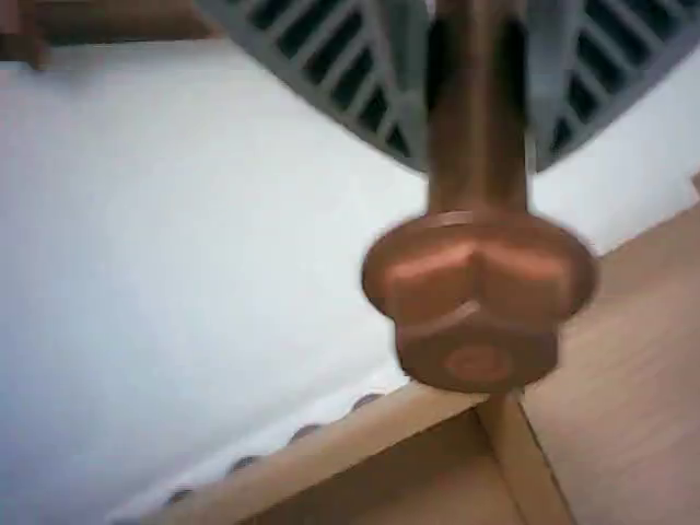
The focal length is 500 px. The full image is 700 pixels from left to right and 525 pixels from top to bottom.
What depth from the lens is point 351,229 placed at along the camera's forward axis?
237mm

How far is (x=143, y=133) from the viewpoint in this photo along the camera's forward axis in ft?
0.80

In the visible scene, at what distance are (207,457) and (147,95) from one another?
0.18m

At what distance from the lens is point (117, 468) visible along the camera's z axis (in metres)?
0.27

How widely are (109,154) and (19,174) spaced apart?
0.165 ft

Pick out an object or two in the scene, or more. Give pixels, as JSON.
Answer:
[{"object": "bolt", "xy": [478, 296]}]

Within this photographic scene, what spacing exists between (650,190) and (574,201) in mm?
32

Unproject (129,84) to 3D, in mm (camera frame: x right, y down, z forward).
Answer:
(-101, -83, 242)

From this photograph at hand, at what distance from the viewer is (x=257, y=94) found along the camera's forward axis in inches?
9.27

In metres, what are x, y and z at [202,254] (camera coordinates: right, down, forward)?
(-0.067, -0.001, 0.247)

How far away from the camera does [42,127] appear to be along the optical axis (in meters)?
0.25

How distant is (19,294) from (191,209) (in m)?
0.10

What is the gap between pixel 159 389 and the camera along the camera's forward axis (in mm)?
257

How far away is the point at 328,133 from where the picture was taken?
23.3 cm

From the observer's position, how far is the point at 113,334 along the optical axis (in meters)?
0.26
